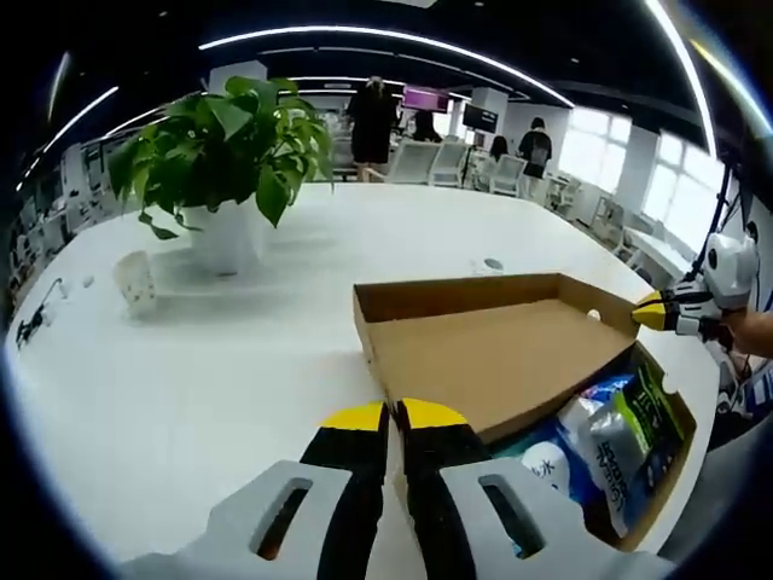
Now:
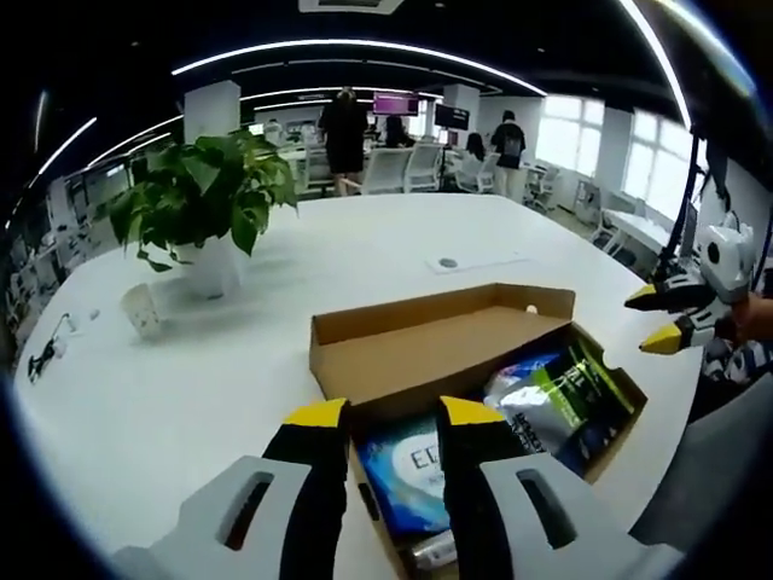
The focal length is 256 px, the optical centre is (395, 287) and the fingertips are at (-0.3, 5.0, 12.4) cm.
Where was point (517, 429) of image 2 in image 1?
[603, 459]
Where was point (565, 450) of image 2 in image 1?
[637, 478]
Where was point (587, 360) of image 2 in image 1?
[651, 384]
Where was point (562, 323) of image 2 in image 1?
[628, 340]
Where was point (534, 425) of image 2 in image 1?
[617, 455]
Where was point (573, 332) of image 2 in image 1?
[637, 352]
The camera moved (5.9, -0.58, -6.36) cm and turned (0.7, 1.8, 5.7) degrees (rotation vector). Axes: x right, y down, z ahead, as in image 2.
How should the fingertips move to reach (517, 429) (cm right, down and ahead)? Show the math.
Match in image 1: (603, 459)
Lens distortion: too large to triangulate
Estimated depth ≈ 17.3 cm
Right of the camera ≈ 10.3 cm
Down from the camera ≈ 11.9 cm
From the fingertips = (right, down, depth) − fingertips = (10.3, 11.9, 17.3) − (-0.3, 5.0, 12.4) = (10.6, 6.9, 4.9) cm
Between the fingers? no
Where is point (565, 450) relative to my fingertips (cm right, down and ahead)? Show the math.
Match in image 1: (637, 478)
Lens distortion: too large to triangulate
Estimated depth ≈ 15.0 cm
Right of the camera ≈ 14.7 cm
Down from the camera ≈ 14.1 cm
From the fingertips = (right, down, depth) − fingertips = (14.7, 14.1, 15.0) − (-0.3, 5.0, 12.4) = (15.0, 9.1, 2.6) cm
Between the fingers? no
